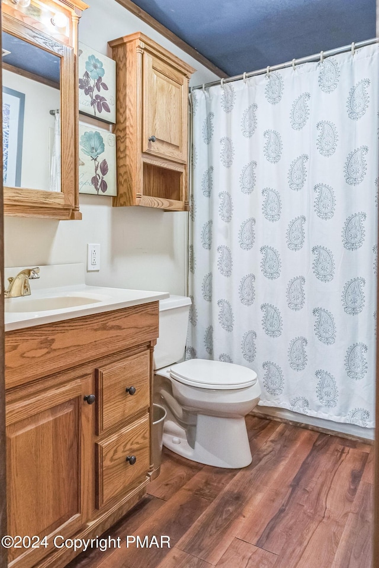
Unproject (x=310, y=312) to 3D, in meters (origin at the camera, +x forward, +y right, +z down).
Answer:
(2.31, 0.67, 0.16)

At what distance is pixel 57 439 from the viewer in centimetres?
125

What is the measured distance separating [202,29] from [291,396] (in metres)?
2.13

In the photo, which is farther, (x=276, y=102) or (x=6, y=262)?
(x=276, y=102)

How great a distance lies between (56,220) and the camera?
69.4 inches

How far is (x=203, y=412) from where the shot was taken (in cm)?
202

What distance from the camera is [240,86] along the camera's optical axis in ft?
8.04

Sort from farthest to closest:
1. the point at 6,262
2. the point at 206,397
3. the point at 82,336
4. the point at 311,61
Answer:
the point at 311,61
the point at 206,397
the point at 6,262
the point at 82,336

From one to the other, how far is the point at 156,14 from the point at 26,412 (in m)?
2.08

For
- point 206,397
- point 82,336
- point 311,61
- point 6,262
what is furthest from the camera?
point 311,61

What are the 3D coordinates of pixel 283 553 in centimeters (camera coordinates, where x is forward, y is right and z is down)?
(142, 32, 92)

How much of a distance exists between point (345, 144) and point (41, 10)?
1515 mm

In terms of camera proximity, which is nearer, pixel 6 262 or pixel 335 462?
pixel 6 262

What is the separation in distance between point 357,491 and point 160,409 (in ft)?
3.13

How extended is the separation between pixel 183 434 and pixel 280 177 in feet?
4.93

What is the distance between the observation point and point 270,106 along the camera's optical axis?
2.37 m

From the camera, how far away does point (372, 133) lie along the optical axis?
2.07 metres

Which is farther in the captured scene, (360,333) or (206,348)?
(206,348)

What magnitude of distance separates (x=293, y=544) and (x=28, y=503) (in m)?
0.92

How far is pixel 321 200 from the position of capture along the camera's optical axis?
87.8 inches

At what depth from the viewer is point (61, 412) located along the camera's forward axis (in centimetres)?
127

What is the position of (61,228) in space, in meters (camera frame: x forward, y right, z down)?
(1.81, -0.56, -0.24)

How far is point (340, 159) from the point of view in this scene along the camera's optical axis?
7.12 feet
